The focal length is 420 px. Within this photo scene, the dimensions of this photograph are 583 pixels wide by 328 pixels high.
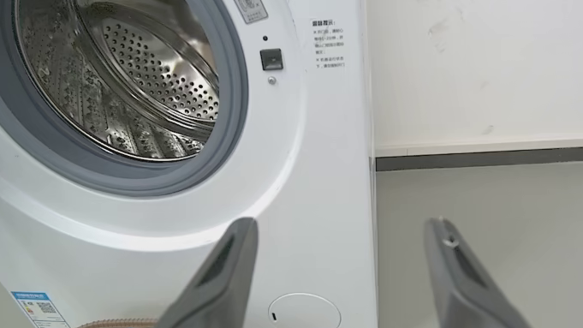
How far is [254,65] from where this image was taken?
47.6 cm

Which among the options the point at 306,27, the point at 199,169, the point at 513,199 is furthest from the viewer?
the point at 513,199

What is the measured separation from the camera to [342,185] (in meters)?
0.507

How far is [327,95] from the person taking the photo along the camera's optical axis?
45.5 centimetres

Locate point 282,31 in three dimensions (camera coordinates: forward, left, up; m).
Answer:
(0.451, 0.009, 0.134)

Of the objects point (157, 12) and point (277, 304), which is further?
point (157, 12)

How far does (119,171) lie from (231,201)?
0.162 metres

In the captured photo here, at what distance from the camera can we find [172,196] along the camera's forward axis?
0.584 m

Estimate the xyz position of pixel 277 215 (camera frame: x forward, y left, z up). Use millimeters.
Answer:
(546, 19, -66)

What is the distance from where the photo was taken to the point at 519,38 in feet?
3.086

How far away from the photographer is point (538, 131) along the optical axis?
3.376 ft

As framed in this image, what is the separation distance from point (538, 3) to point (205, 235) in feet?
2.782

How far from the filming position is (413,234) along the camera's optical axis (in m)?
0.913

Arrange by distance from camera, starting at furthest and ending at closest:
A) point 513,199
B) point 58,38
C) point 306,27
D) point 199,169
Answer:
point 513,199 → point 58,38 → point 199,169 → point 306,27

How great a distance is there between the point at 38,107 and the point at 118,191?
0.156 m

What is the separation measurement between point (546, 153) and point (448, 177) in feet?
0.861

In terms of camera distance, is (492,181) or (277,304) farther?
(492,181)

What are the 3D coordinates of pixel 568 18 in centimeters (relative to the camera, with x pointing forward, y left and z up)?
(90.5, -60.5, 32.1)

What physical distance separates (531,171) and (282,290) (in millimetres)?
785

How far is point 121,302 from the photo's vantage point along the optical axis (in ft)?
2.251

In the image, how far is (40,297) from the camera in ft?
2.350

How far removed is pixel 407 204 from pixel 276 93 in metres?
0.629

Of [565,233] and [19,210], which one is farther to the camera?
[565,233]
